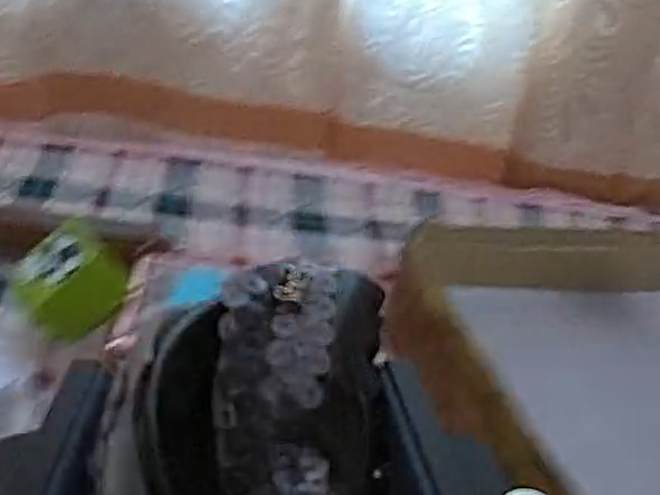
gripper aperture needed for the green cube at x=70, y=280 (centimeters)? Leave out the unit.
Answer:
4.5
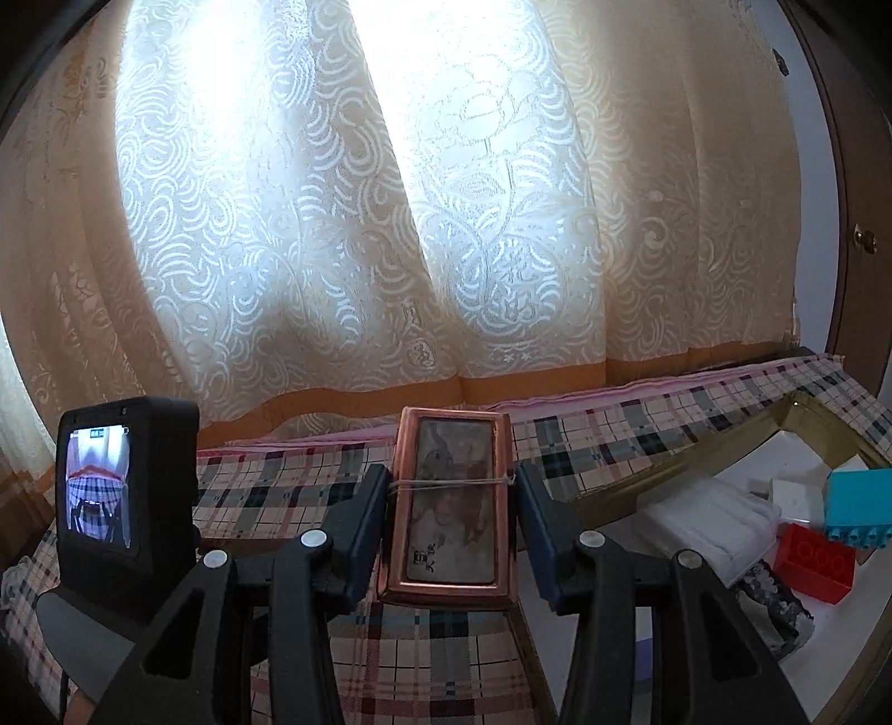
gripper aperture needed for the copper-framed box at x=397, y=587 (centimeters)? Leave out the unit.
Answer:
4.0
